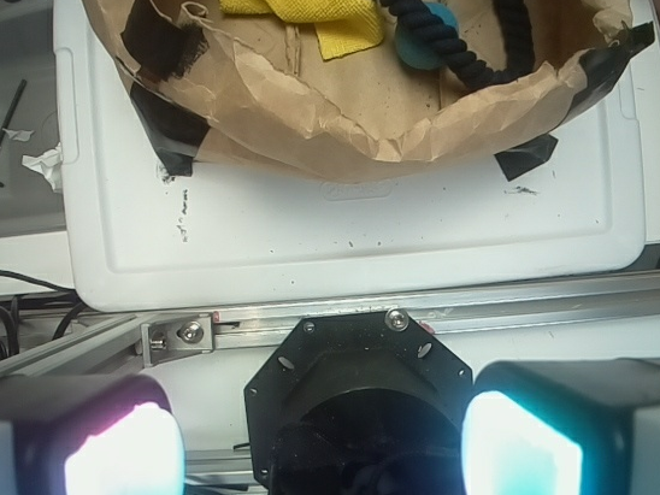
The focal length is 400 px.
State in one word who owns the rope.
Unknown

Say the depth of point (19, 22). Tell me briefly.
Estimated at 320 mm.

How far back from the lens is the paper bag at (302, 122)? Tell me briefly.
156 mm or so.

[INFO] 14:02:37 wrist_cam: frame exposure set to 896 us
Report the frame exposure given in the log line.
896 us

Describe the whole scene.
An open brown paper bag, patched with black tape, sits on a white plastic lid or tray and holds a yellow cloth, a dark rope and a round blue-green object. Below it are metal rails and a black octagonal plate, with two brightly glowing gripper fingers at the bottom corners. Some dark cables are visible at the left.

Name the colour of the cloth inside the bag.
Yellow

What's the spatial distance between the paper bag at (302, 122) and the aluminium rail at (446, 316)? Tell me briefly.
About 187 mm apart.

